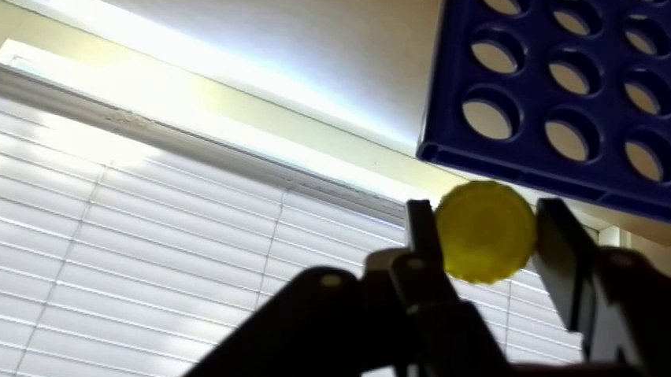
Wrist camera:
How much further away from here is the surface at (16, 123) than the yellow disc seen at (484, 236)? 18.0 inches.
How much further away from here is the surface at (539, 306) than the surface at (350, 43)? 7.8 inches.
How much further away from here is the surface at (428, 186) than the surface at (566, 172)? 22.7 inches.
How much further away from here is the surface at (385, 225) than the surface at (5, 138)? 4.8 inches.
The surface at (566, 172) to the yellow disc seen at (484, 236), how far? 3.1 inches.
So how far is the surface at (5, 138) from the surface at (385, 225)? 16.5 inches.
